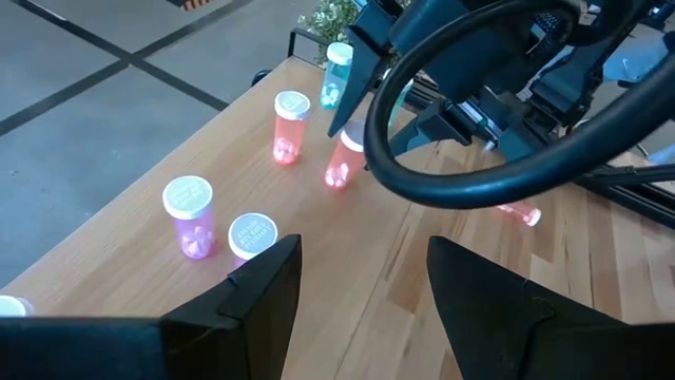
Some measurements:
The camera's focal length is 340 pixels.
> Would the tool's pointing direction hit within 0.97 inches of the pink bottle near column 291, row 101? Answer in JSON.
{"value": false}
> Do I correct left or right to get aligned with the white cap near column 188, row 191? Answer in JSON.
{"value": "left"}
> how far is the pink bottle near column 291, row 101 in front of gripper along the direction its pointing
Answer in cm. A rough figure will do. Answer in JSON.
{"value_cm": 17}
